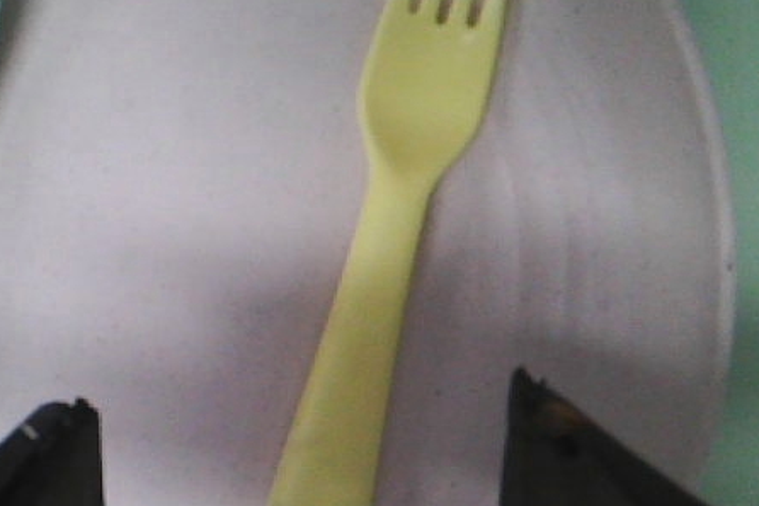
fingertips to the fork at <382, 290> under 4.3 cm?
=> No.
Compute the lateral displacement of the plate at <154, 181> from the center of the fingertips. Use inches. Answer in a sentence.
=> Centering the tool tip on the plate at <154, 181> calls for a sideways translation of 1.2 in left.
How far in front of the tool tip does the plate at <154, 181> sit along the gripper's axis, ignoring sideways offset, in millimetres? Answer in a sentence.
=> To be level with the plate at <154, 181>, the gripper must still advance 72 mm.
